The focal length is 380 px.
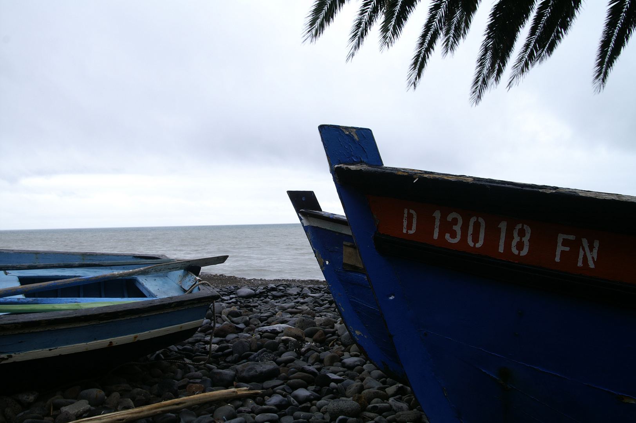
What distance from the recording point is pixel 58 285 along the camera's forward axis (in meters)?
3.10

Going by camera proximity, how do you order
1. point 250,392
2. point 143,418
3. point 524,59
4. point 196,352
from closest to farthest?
1. point 143,418
2. point 250,392
3. point 196,352
4. point 524,59

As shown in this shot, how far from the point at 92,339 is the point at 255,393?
1.18 meters

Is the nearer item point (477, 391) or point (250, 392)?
point (477, 391)

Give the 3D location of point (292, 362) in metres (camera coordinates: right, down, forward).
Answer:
(-0.23, 1.37, 3.42)

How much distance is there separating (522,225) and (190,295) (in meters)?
2.40

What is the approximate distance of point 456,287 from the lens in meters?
1.64

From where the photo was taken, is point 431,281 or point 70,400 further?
point 70,400

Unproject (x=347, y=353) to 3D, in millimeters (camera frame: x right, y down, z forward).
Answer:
(288, 1387, 3670)

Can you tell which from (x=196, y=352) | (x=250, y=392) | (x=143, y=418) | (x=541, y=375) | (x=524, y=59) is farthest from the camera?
(x=524, y=59)

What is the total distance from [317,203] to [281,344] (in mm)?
1487

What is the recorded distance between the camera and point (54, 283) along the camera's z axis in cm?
307

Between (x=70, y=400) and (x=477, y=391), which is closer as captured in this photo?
(x=477, y=391)

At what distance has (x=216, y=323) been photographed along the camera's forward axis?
469 cm

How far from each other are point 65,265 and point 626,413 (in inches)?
192

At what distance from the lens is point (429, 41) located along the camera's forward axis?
22.1ft

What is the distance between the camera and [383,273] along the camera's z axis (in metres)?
1.79

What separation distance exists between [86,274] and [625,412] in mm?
4515

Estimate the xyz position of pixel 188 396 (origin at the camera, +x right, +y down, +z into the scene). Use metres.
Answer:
(-0.88, 1.27, 2.57)

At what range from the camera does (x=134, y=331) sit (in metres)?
2.68

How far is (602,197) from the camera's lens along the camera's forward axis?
4.06 feet

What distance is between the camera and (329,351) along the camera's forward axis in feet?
12.5

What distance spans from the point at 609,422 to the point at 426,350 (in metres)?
0.70
